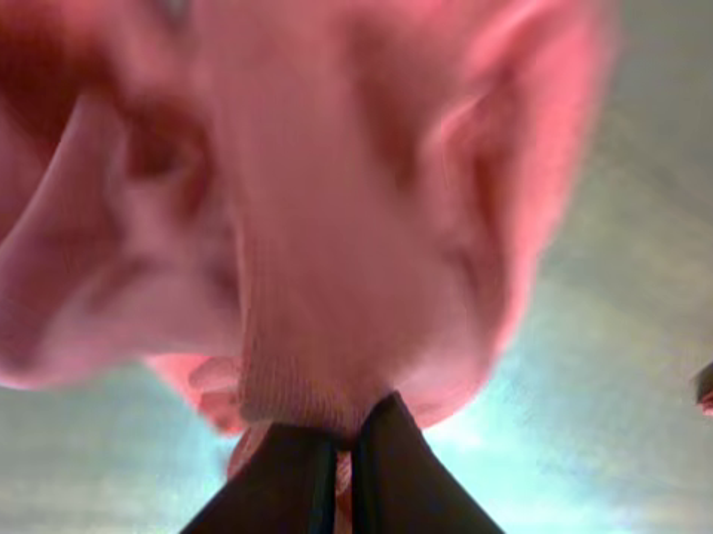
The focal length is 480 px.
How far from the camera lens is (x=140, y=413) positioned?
221 mm

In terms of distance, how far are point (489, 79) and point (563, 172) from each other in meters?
0.070

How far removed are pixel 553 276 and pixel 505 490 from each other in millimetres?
173

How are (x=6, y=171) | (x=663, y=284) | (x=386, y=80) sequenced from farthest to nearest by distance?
(x=663, y=284) > (x=386, y=80) > (x=6, y=171)

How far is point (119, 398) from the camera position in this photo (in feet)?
0.701

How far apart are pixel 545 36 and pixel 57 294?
0.756 ft

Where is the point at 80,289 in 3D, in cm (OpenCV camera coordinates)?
(-10.5, 0.9, 18.0)

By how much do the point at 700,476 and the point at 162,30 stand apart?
22.41 inches

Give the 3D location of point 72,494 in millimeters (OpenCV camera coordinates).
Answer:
(-136, 109, 225)

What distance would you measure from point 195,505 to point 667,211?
322 mm

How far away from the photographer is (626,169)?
0.887 ft

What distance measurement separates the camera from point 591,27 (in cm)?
22.6

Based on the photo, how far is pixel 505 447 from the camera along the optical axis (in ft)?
1.092

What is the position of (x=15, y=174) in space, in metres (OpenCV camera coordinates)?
(-0.120, -0.033, 0.164)

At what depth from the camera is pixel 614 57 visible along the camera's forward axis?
23.7cm

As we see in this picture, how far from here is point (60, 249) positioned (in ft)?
0.569

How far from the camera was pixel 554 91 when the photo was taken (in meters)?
0.229

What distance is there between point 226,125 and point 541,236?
17.8cm

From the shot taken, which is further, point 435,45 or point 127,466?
point 127,466

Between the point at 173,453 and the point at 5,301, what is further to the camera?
the point at 173,453

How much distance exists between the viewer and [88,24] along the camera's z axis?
0.153 meters

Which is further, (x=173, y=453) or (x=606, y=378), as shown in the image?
(x=606, y=378)

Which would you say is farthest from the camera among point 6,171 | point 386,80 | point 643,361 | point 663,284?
point 643,361
